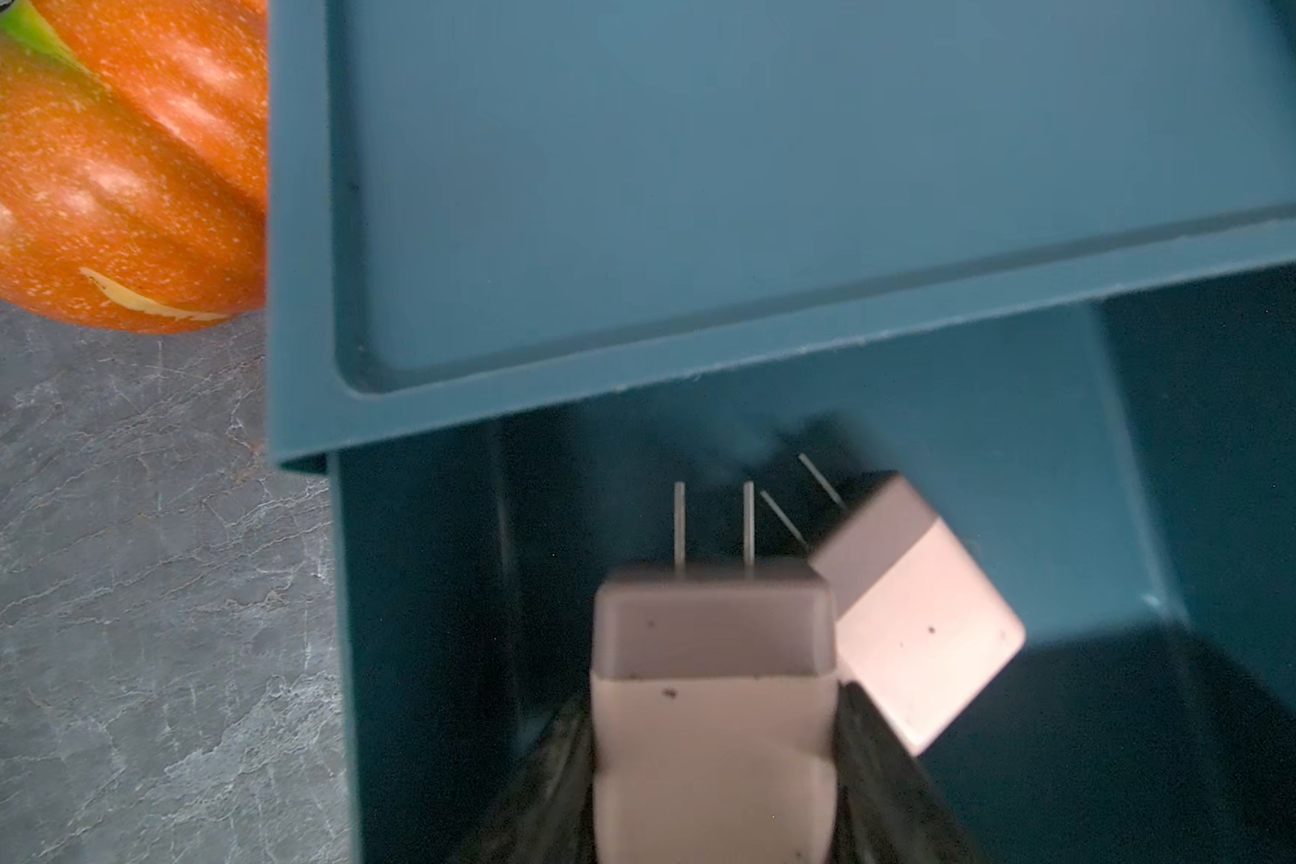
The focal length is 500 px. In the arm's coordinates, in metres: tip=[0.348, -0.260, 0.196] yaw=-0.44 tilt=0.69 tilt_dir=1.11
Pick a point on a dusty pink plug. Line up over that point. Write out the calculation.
Dusty pink plug: at (715, 698)
Where the gripper would land: (712, 704)
Error right in the picture ≈ -0.001 m
Error up in the picture ≈ 0.006 m
Picture right, in the arm's axes = (cos(yaw), sin(yaw)) = (cos(-0.44), sin(-0.44)) = (0.905, -0.426)
Picture up, in the arm's axes = (-sin(yaw), cos(yaw)) = (0.426, 0.905)
Move = error right · picture right + error up · picture up = -0.001 · (0.905, -0.426) + 0.006 · (0.426, 0.905) = (0.002, 0.006) m
New position = tip + move = (0.348, -0.260) + (0.002, 0.006) = (0.350, -0.254) m
Length of the move = √(0.002² + 0.006²) = 0.006 m
Lined up already (within 0.02 m)? 0.006 < 0.02, so yes
